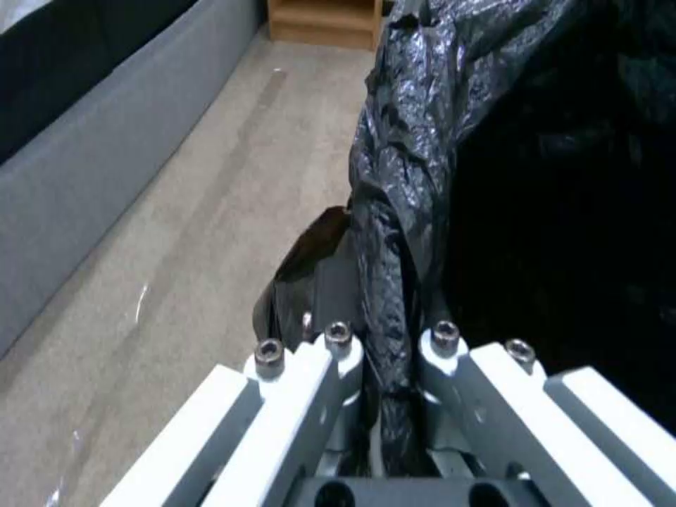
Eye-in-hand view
Q: Find which of pixel [116, 455] and pixel [229, 429] lies farther from the camera.
A: pixel [116, 455]
Q: what's the real distance pixel [406, 144] to the black liner bag @ [395, 232]
[cm]
A: 2.3cm
Q: What distance is the black liner bag @ [395, 232] from the camera at? [cm]
A: 10.4cm
Q: Find the distance between pixel [320, 51] and pixel [261, 80]. [cm]
A: 27.1cm
Q: Which object, pixel [261, 80] or pixel [406, 144], has more distance to the camera?
A: pixel [261, 80]
Q: So how far away from us is pixel [88, 129] in this picture? [cm]
A: 60.4cm
